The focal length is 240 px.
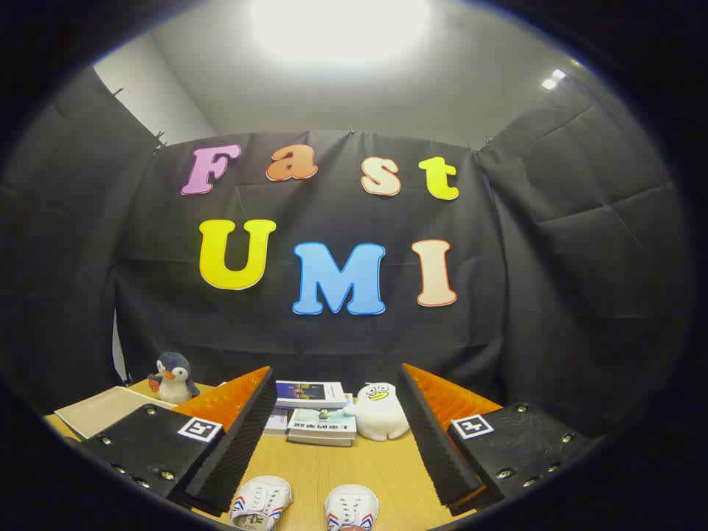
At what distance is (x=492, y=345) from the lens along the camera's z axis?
87.7cm

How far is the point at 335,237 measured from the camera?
992 millimetres

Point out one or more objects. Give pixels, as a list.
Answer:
- table (367, 473)

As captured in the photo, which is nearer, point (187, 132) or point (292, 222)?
point (292, 222)

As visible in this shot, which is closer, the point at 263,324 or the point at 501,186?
the point at 263,324

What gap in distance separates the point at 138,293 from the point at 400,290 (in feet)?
3.99

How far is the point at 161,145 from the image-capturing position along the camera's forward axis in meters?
0.98

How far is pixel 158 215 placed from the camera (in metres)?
0.89

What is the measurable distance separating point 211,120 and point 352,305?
111.39 inches

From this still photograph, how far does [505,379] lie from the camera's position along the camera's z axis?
77.8 cm

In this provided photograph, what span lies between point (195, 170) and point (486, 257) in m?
1.52

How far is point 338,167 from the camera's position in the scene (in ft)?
3.54

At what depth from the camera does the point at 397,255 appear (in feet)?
3.27

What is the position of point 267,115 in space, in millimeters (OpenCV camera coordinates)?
(-883, -1867, 1997)

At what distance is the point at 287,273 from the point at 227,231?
1.159 ft

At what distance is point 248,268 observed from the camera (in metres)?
0.92

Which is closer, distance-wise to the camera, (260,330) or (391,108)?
(260,330)

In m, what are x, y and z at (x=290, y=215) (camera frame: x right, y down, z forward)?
(-0.267, -0.247, 0.994)
